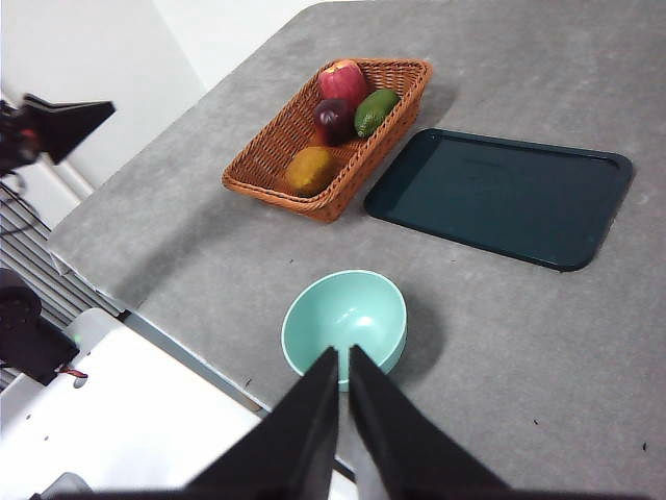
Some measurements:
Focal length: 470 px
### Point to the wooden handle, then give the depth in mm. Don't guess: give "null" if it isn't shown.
null

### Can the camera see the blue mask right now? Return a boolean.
false

### Am I right that the spot at pixel (411, 415) is closer to the camera than the wicker basket, or not? Return a boolean. Don't guess: give "null" if it isn't shown.
true

### From the camera, how far is the desk at (520, 344) (mm)? Don't guess: give "null" if it isn't shown.
419

### Depth comparison between the spot at pixel (225, 192) and the spot at pixel (175, 96): which is farther?
spot at pixel (175, 96)

### From this vantage point, how far off is the spot at pixel (444, 26) (mm)?
828

### Find the distance between the dark tray at (500, 194) and the camera. In mm, please. Don't guess: give "null" if it isn't shown.
534

